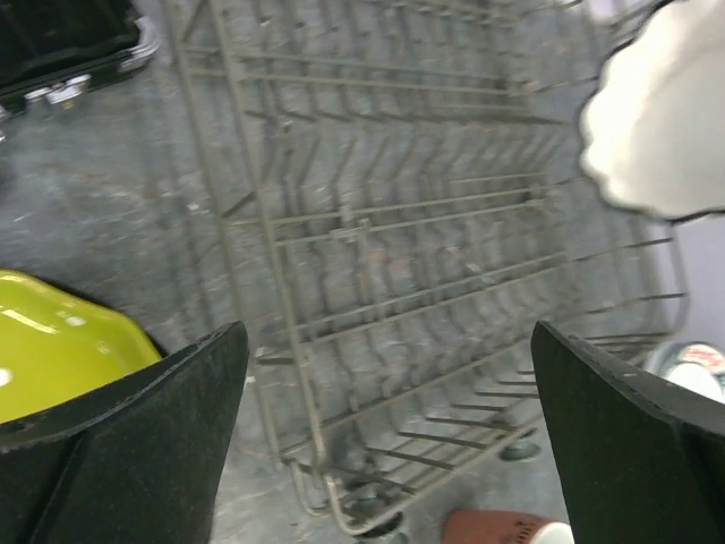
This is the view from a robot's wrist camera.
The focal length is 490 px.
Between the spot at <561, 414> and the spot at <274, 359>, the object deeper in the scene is the spot at <274, 359>.
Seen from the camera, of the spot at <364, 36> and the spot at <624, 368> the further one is the spot at <364, 36>.
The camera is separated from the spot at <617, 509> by 9.0 cm.
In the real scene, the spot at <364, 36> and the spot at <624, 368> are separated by 37.5 cm, point to point.
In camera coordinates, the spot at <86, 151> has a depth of 27.8 cm.
